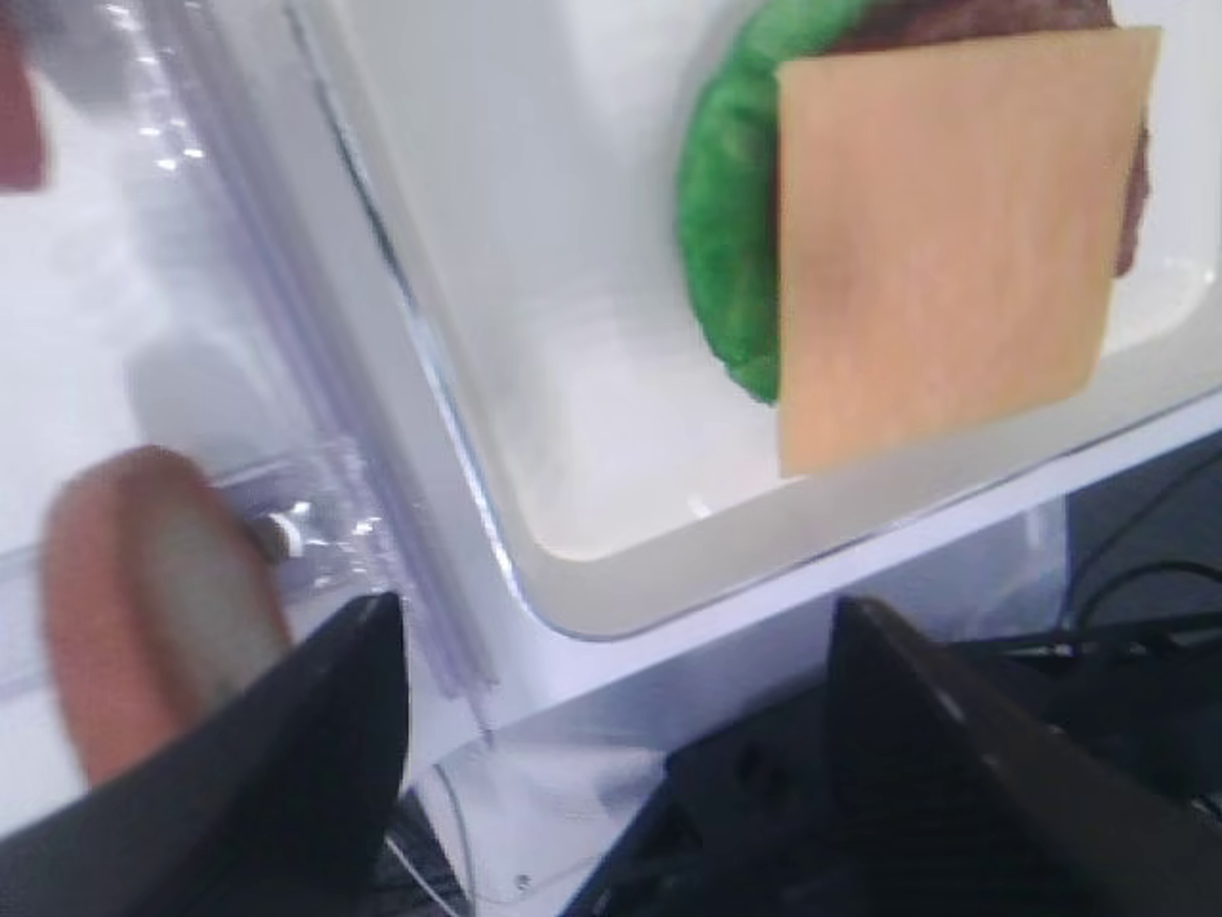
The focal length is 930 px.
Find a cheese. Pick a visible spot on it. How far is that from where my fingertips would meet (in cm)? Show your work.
Where the fingertips would meet: pixel (621, 632), depth ≈ 12.1 cm
Cheese: pixel (957, 172), depth ≈ 18.9 cm
Forward = object depth - fingertip depth = 18.9 - 12.1 = 6.8 cm
Right of the fingertips ≈ 6.8 cm
Down from the fingertips ≈ -7.7 cm
Straight-line distance = √(forward² + right² + down²) = √(6.8² + 6.8² + (-7.7)²) = 12.3 cm
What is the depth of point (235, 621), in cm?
18.0
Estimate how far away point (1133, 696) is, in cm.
47.8
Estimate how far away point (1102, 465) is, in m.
0.29
